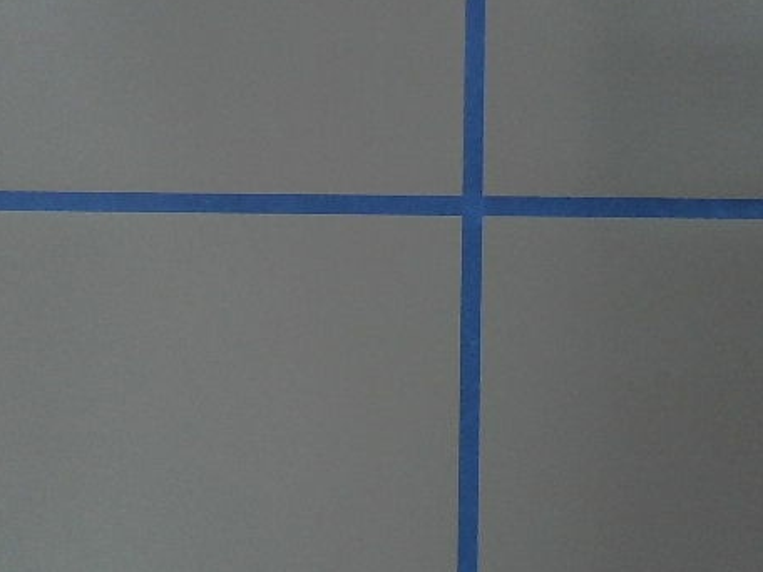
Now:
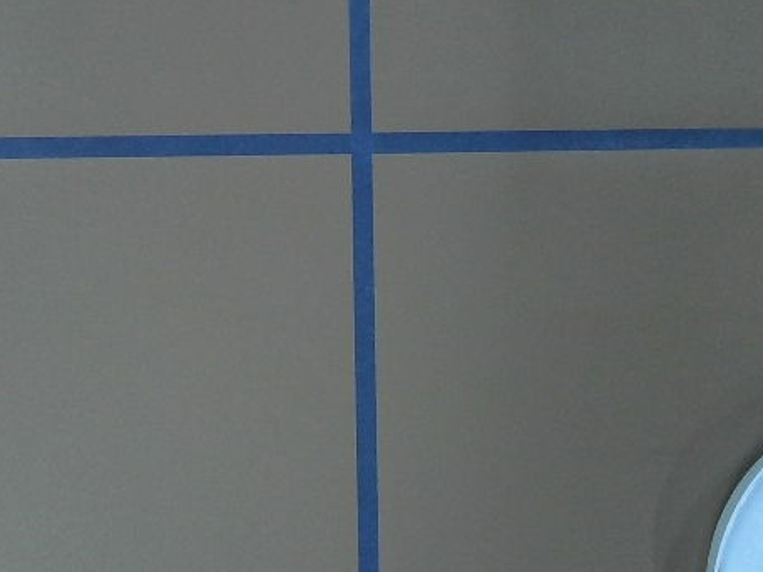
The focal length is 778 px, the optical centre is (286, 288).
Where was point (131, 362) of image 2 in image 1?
[246, 404]
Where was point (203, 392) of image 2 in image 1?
[312, 436]
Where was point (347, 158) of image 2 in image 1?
[458, 219]
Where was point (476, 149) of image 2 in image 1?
[584, 214]
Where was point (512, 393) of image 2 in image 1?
[615, 453]
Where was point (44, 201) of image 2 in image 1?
[173, 252]
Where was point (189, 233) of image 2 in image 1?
[306, 285]
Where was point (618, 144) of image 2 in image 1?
[726, 213]
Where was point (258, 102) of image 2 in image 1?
[375, 165]
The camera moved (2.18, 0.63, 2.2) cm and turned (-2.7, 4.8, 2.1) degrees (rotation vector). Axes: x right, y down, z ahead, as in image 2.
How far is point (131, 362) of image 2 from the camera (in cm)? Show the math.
Same point in image 1: (246, 404)
Lens distortion: small
Without the rotation = (246, 404) rotated by (2.7, -4.8, -2.1) degrees = (184, 370)
Shift in x = 184 - 131 = 53 px
Pixels from centre = 184 - 286 = -102 px
Depth = (focal length * move right - pixels from centre * move ahead) / shift = (778 * 2.18 - (-102) * 2.2) / 53 = (1696.04 - (-224.4)) / 53 = 1920.44 / 53 = 36.2 cm
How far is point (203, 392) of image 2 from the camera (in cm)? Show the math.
Same point in image 1: (312, 436)
Lens distortion: small
Without the rotation = (312, 436) rotated by (2.7, -4.8, -2.1) degrees = (252, 399)
Shift in x = 252 - 203 = 49 px
Pixels from centre = 252 - 286 = -34 px
Depth = (focal length * move right - pixels from centre * move ahead) / shift = (778 * 2.18 - (-34) * 2.2) / 49 = (1696.04 - (-74.8)) / 49 = 1770.84 / 49 = 36.1 cm
